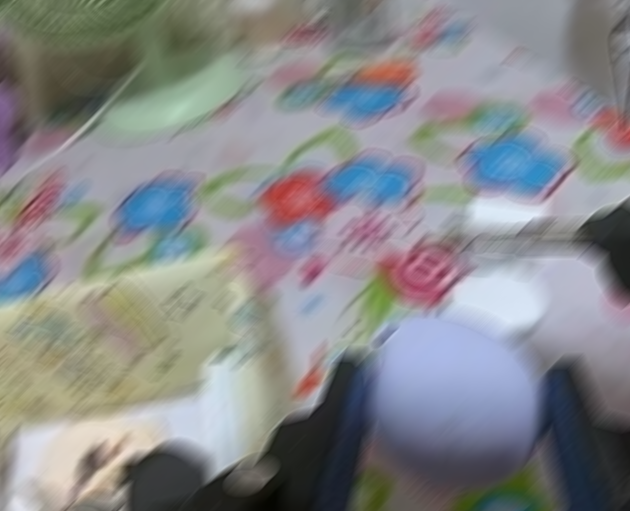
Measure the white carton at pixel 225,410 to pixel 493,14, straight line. about 74.6 cm
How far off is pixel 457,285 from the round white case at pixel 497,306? about 2.7 cm
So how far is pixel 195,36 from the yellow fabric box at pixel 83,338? about 51.0 cm
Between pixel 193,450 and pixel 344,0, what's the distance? about 47.4 cm
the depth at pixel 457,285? about 30.6 cm
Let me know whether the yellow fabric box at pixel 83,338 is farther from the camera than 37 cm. no
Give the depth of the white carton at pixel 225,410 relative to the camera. about 23.9 cm
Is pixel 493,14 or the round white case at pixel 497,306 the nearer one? the round white case at pixel 497,306
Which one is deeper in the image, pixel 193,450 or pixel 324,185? pixel 324,185
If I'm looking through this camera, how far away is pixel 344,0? about 55.5 cm
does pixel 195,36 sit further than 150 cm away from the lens no
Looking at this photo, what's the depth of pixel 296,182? about 43.3 cm
